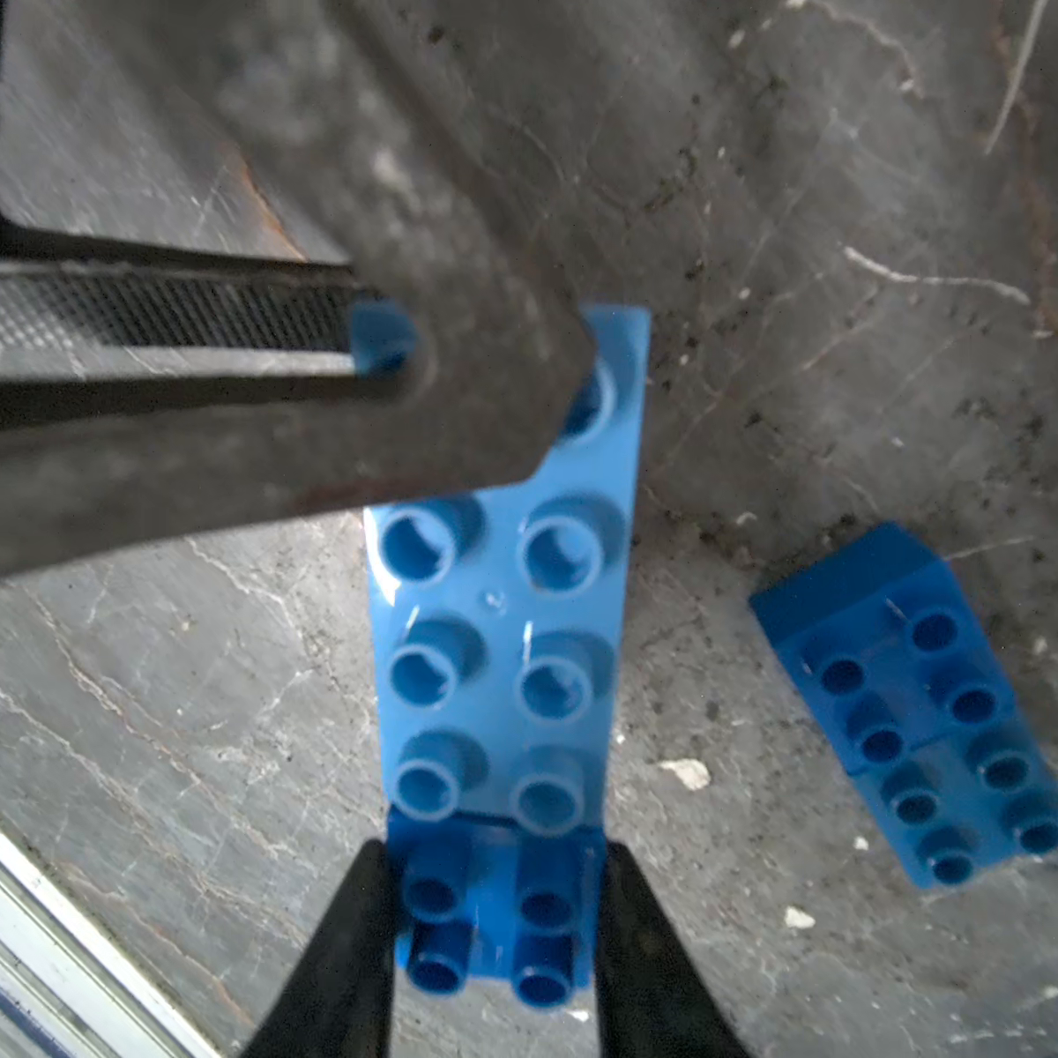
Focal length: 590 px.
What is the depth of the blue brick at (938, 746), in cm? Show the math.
Real span ≈ 6.6 cm
Endpoints: (832, 556), (1002, 861)
Apparent span = sqrt((1002 - 832)^2 + (861 - 556)^2) = 349 px
Depth = focal length * real span / apparent span = 590 * 6.6 / 349 = 11.2 cm
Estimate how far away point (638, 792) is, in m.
0.149
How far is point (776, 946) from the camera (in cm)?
15.9
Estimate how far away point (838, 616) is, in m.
0.107
